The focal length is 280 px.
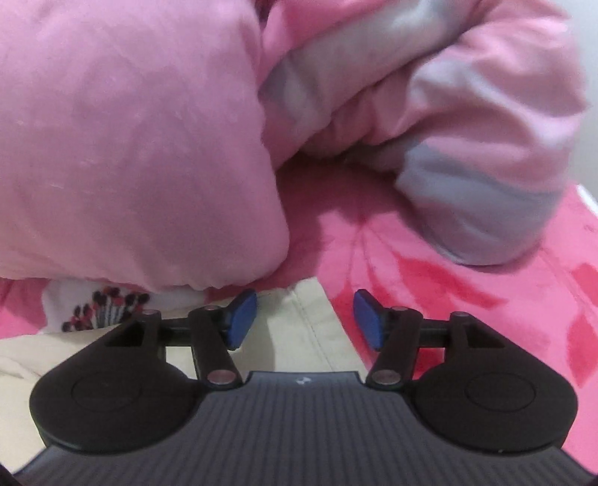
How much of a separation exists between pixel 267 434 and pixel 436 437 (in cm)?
3.2

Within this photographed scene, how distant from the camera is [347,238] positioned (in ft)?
0.592

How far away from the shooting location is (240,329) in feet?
0.337

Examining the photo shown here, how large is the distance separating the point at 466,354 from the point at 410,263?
0.106 metres

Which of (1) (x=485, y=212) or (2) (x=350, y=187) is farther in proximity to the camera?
(2) (x=350, y=187)

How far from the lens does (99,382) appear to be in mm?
46

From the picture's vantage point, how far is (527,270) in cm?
13.9

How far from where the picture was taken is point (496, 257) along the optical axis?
0.135m

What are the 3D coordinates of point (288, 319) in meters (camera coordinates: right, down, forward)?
(-0.008, 0.044, 0.145)

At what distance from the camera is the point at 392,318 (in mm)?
93

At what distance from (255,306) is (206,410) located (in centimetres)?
8.4

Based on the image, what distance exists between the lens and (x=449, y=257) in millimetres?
156

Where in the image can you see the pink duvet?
(132, 150)

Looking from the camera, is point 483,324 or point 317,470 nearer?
point 317,470

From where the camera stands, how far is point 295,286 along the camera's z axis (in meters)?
0.159

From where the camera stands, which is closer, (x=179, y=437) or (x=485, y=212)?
(x=179, y=437)

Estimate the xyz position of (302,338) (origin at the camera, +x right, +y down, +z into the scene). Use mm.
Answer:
(0, 52, 137)

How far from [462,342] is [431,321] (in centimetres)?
1.8
